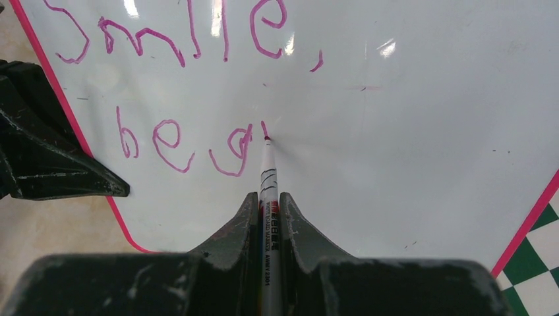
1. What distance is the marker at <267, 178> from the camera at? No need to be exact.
0.15 m.
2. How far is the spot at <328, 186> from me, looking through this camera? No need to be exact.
0.21 m.
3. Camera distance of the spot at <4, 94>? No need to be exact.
0.20 m.
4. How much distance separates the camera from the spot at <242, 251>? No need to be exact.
0.07 m.
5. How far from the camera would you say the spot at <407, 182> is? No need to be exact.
0.20 m.
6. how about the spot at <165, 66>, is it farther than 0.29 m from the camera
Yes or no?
No.
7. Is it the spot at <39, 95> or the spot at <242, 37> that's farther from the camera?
The spot at <39, 95>.
